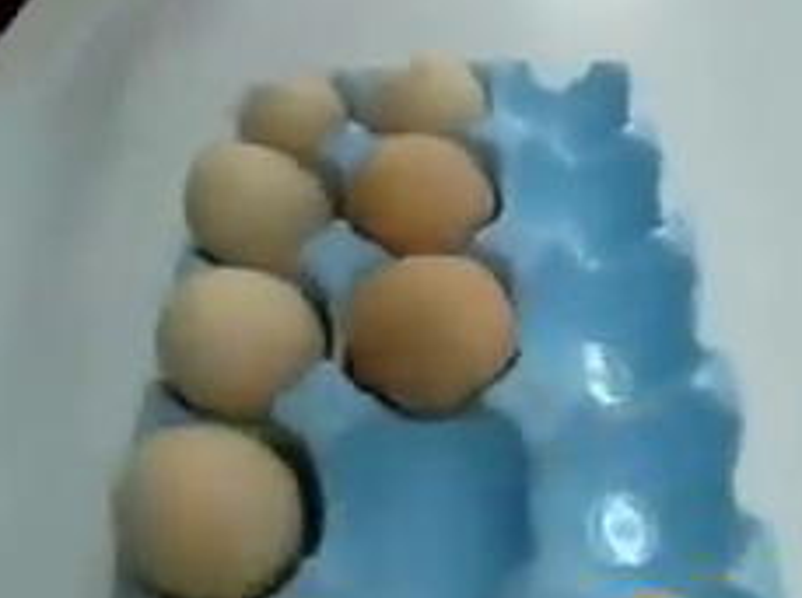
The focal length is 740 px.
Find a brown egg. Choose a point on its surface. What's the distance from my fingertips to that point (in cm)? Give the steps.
Where the fingertips would meet: at (536, 567), depth ≈ 12.8 cm
Brown egg: at (432, 316), depth ≈ 16.3 cm
Forward = object depth - fingertip depth = 16.3 - 12.8 = 3.5 cm
Right of the fingertips ≈ -2.1 cm
Down from the fingertips ≈ -4.4 cm
Distance = √(forward² + right² + down²) = √(3.5² + (-2.1)² + (-4.4)²) = 6.0 cm
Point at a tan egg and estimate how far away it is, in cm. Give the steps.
Pixel: (250, 201)
Edges: (188, 193), (325, 223)
Size in the image = √((325 - 188)² + (223 - 193)²) = 140 px
Actual size ≈ 4.0 cm
Depth = focal length × actual size / size in the image = 740 × 4.0 / 140 = 21.1 cm
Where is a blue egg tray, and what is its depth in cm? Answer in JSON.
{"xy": [478, 533], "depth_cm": 15.4}
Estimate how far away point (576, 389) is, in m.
0.172
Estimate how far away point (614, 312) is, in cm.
19.5
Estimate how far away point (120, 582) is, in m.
0.141
